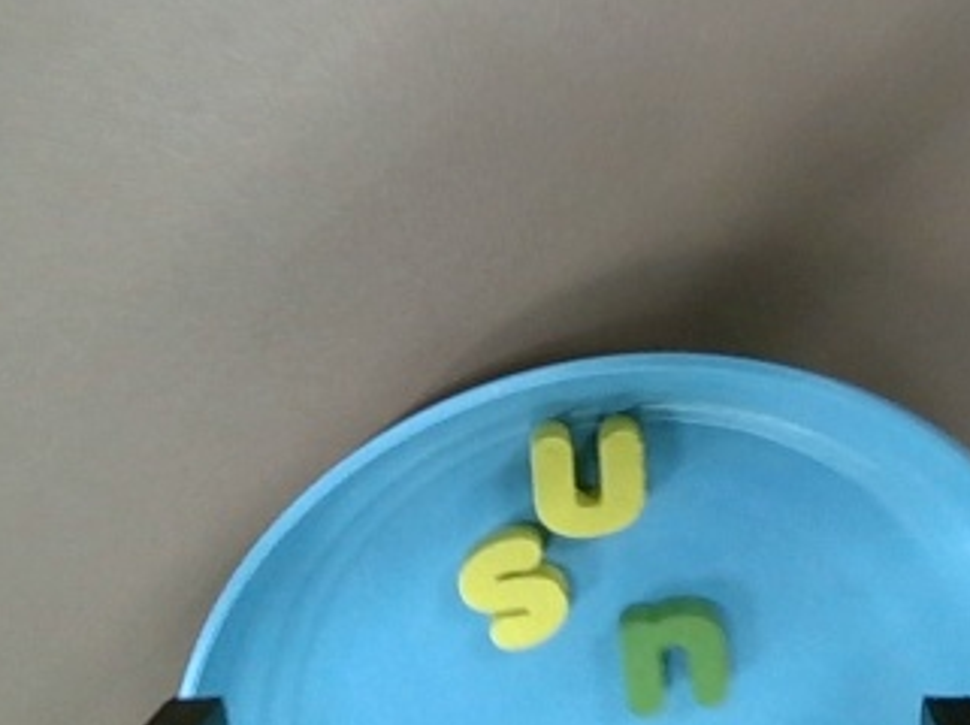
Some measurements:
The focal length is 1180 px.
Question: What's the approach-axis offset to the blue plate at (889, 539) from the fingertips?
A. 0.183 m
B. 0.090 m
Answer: B

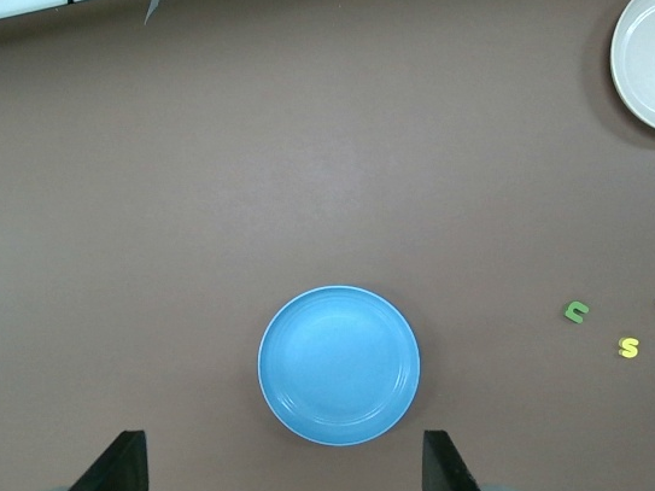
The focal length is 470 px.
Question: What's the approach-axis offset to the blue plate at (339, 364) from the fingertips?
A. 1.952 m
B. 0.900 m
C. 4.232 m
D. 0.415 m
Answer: D

